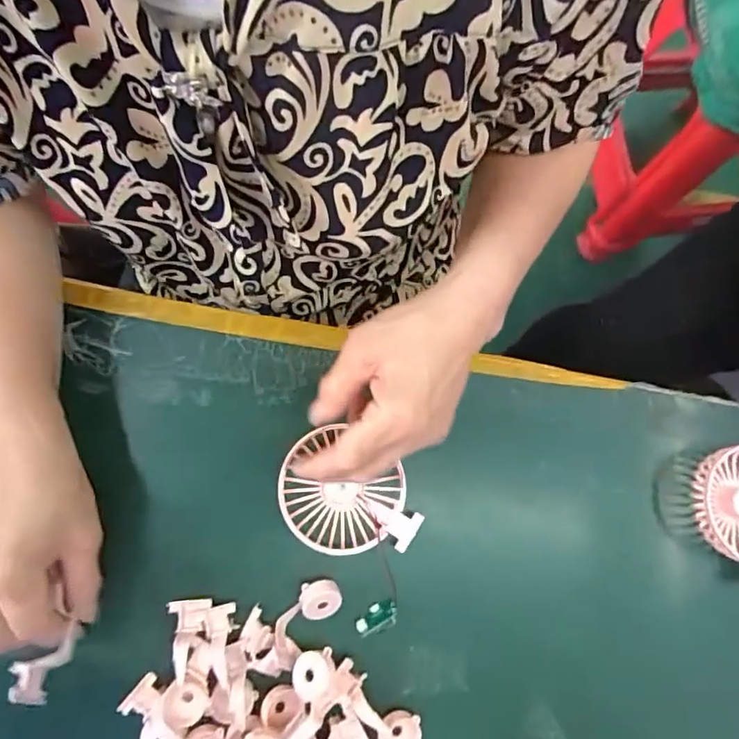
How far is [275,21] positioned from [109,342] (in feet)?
0.939

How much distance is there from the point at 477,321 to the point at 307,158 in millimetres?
135

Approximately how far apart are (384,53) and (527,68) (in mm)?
79

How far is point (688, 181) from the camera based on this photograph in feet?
3.017

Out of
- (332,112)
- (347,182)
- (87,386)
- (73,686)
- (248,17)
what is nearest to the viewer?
(248,17)

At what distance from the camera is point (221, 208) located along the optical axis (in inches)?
11.15

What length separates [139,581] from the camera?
1.188 ft

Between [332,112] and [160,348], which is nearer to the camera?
[332,112]

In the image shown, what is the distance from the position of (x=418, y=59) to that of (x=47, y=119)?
0.194 m

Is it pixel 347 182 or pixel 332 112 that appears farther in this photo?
pixel 347 182

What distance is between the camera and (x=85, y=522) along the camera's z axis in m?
0.340

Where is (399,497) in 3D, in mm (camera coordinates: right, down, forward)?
(22, 94, 374)

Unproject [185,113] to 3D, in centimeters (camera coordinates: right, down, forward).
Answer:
(-8.5, -11.8, 23.7)

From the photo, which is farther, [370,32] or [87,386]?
[87,386]

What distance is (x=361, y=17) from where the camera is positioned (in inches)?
8.00

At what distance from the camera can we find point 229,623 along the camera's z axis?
36.0cm

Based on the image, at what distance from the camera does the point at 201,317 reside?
41.4cm

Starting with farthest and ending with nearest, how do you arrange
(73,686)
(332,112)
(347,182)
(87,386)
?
(87,386) > (73,686) > (347,182) > (332,112)

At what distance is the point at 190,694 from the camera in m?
0.344

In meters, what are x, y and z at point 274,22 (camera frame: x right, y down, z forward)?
(-0.039, -0.142, 0.210)

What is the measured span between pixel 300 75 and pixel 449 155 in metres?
0.095

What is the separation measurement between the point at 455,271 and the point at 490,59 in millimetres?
111

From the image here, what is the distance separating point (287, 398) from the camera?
407 millimetres
